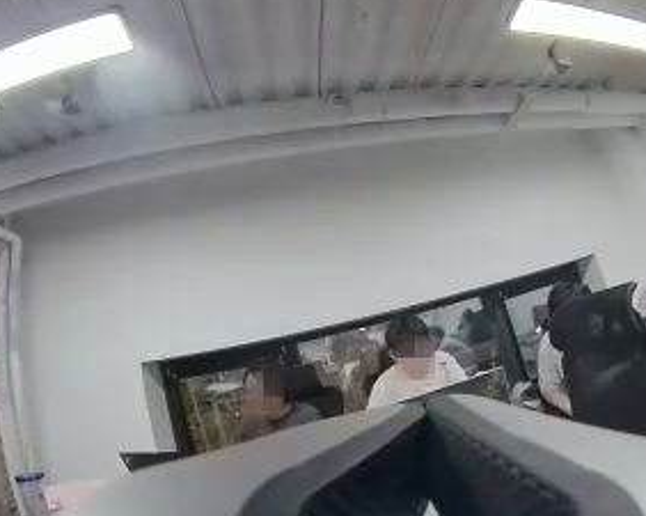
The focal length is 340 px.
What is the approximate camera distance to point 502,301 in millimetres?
2396

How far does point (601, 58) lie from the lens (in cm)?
203.8

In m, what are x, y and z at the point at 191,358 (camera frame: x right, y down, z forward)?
(-0.915, 0.689, 2.355)

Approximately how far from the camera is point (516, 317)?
2.366 metres

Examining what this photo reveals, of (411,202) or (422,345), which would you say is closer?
(422,345)

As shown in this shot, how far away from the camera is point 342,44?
190.2cm

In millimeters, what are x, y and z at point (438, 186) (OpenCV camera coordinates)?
(858, -537, 2450)

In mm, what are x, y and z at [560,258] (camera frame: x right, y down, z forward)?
(1830, 21, 2287)

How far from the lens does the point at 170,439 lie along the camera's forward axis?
7.005ft

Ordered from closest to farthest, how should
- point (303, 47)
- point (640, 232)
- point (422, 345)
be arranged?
point (422, 345)
point (303, 47)
point (640, 232)

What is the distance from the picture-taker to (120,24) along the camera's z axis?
1.021 metres

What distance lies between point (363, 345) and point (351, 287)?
1.361 feet

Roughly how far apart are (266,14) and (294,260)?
4.874 feet

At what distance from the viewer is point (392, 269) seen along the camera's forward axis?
231.4cm

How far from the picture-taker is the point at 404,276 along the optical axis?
230.5 cm

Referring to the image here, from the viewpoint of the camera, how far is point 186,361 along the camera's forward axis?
236.3 cm

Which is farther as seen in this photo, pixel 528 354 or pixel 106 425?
pixel 528 354

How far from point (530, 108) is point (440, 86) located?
0.770 metres

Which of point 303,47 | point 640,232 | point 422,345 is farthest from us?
point 640,232

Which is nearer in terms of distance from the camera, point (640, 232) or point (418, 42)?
point (418, 42)

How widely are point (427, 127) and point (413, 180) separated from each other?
1.668ft

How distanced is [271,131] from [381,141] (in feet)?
2.248

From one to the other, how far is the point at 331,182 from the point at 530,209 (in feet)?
5.209
